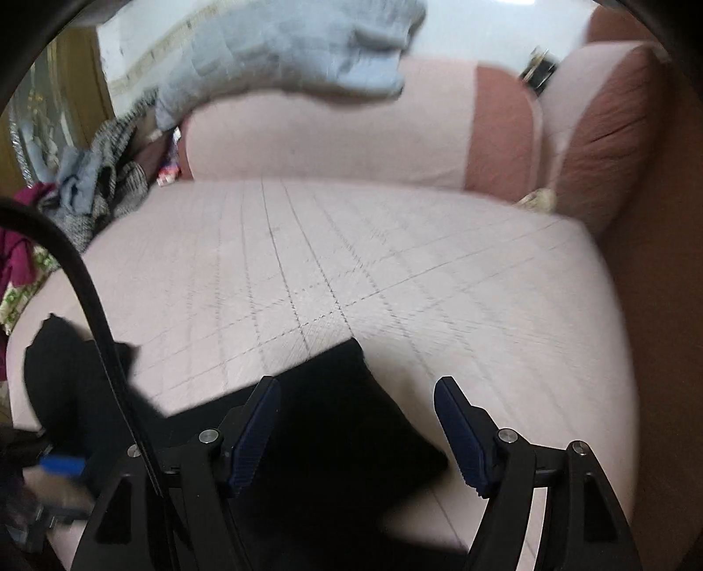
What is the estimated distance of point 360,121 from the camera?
0.34 metres

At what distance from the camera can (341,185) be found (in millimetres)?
433

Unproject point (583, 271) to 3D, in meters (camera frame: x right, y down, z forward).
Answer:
(0.339, -0.057, 0.284)

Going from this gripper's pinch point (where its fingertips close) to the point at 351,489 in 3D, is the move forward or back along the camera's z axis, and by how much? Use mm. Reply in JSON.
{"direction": "forward", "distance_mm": 33}

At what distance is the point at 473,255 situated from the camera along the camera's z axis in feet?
0.99

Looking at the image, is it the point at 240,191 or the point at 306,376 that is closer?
the point at 306,376

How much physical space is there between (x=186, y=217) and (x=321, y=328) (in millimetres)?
395

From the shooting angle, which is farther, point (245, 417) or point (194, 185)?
point (194, 185)

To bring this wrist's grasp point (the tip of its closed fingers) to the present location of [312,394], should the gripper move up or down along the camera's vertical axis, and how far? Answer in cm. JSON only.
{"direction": "down", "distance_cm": 3.2}

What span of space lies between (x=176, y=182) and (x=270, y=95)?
404 millimetres

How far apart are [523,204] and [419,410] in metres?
0.36

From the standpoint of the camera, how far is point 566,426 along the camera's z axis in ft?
0.55

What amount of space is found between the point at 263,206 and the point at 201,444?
422 millimetres

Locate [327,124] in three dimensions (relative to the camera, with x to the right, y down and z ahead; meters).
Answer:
(-0.039, -0.305, 0.364)

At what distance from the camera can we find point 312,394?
0.693 ft

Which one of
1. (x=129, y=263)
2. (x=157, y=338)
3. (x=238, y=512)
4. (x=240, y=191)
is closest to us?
(x=238, y=512)

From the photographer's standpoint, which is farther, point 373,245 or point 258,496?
point 373,245

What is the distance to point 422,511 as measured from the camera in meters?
0.15

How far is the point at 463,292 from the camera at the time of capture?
267 millimetres

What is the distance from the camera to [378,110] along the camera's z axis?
0.32 meters

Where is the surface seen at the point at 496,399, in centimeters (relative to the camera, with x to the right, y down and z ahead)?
(12.1, 7.5, 19.5)

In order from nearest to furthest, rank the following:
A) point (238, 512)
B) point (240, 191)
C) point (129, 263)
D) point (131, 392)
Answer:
point (238, 512) < point (131, 392) < point (129, 263) < point (240, 191)

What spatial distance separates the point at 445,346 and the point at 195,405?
0.770 ft

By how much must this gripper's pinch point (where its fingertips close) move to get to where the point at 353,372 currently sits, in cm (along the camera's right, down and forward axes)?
(0.0, 1.5, 9.2)

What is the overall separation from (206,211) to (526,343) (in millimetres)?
538

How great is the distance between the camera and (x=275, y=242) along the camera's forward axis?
0.34 m

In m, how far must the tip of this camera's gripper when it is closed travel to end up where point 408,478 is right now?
0.10
